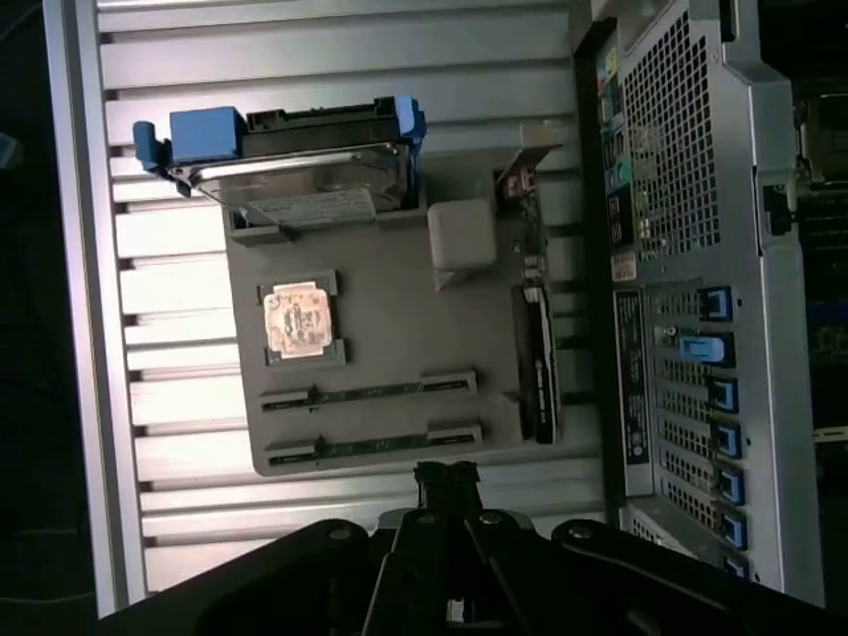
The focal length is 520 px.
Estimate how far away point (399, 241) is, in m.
0.357
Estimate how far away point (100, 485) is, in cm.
36.6
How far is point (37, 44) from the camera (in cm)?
117.8
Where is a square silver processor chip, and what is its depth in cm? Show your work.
Location: (298, 323)
Edge pixels: (294, 284), (302, 357)
Apparent size = √((302 - 294)² + (357 - 284)²) = 73 px
True size ≈ 4.8 cm
Distance = focal length · true size / apparent size = 520 · 4.8 / 73 = 34.2 cm
